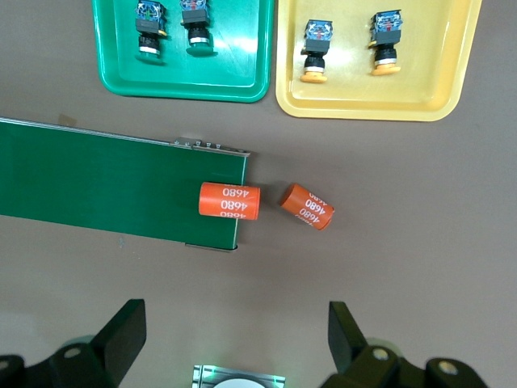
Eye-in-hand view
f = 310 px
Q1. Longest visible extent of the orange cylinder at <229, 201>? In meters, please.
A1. 0.082 meters

